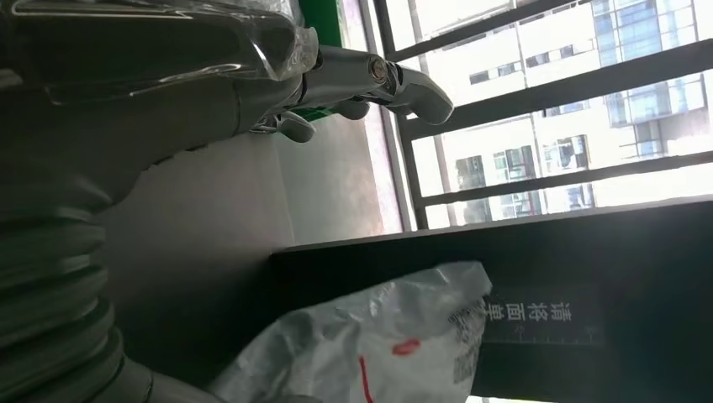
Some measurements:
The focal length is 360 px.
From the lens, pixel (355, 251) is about 14 in away.
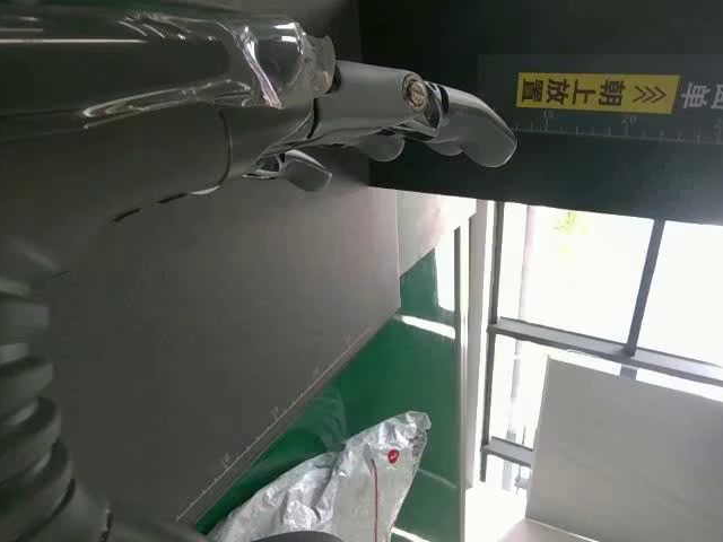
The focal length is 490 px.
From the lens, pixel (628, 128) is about 12 in away.
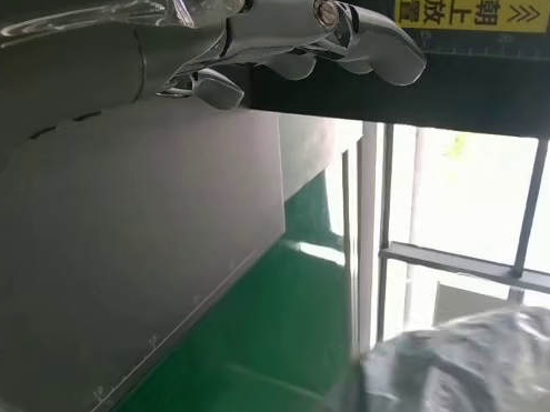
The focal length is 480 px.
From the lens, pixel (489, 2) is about 12 in away.
